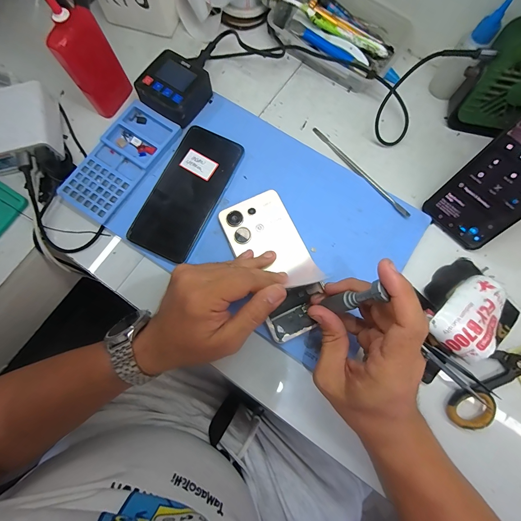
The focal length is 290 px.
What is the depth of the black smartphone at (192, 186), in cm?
34.1
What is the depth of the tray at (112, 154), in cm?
35.7
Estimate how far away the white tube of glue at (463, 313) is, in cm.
30.6
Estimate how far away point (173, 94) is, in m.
0.348
